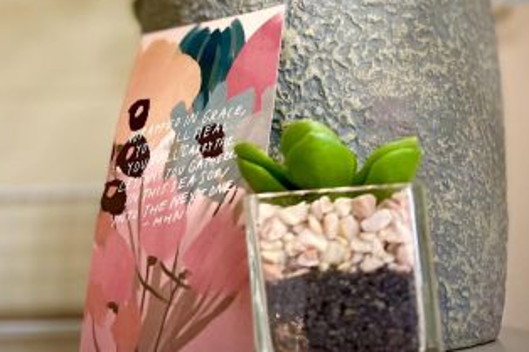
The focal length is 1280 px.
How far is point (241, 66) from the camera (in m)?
0.518
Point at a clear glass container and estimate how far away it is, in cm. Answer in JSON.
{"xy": [344, 293], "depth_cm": 44.0}
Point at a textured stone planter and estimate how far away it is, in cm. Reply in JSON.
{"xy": [379, 71], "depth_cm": 52.8}
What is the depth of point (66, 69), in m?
0.815
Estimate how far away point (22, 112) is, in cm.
80.5
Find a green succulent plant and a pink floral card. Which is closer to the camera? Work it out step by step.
Green succulent plant: at (324, 160), depth ≈ 45.9 cm
Pink floral card: at (181, 209), depth ≈ 50.7 cm
Depths: 45.9 < 50.7
Answer: green succulent plant
